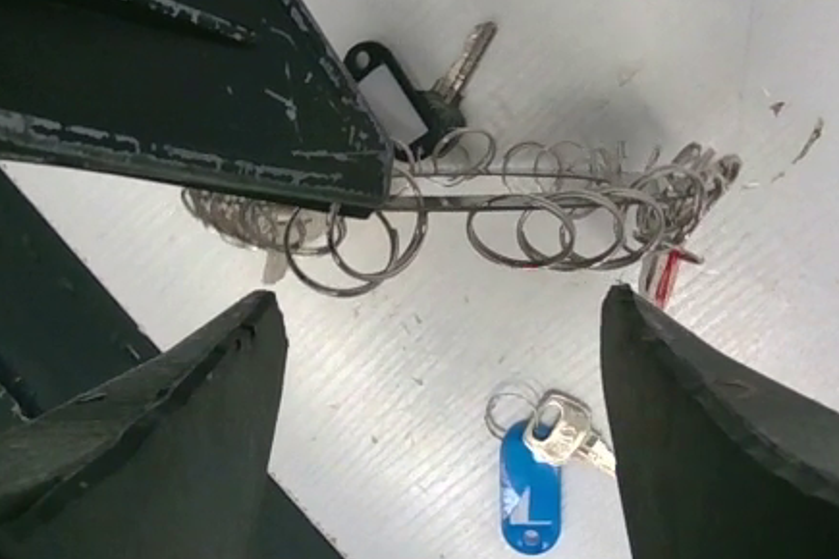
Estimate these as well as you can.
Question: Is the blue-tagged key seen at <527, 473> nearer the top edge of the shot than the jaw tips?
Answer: no

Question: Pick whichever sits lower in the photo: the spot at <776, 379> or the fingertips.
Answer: the spot at <776, 379>

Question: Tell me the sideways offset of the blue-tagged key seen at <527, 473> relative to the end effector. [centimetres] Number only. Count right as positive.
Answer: +3.1

